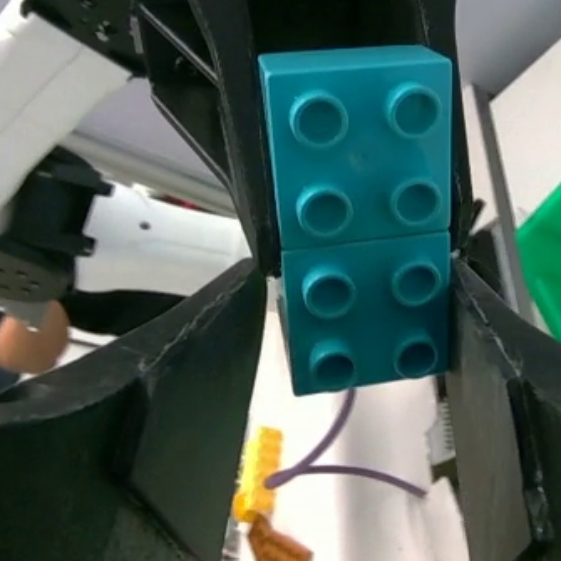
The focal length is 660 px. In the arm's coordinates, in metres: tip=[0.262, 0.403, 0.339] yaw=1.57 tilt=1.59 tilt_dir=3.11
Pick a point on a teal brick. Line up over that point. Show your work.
Teal brick: pixel (359, 210)
Going straight down, the gripper lands: right of the image
Offset right in the image ≈ 0.028 m, ignoring height (the point only appears left of the landing spot because of the viewpoint)
Offset up in the image ≈ -0.009 m
Image right, in the arm's axes = (cos(yaw), sin(yaw)) = (cos(1.57), sin(1.57)) = (0.001, 1.000)
Image up, in the arm's axes = (-sin(yaw), cos(yaw)) = (-1.000, 0.001)
Move = offset right × image right + offset up × image up = 0.028 × (0.001, 1.000) + (-0.009) × (-1.000, 0.001) = (0.009, 0.028) m
New position = tip + move = (0.262, 0.403) + (0.009, 0.028) = (0.271, 0.431) m
Distance to move = √(0.009² + 0.028²) = 0.029 m
Lined up to begin with (within 0.02 m)? 0.029 ≥ 0.02, so no
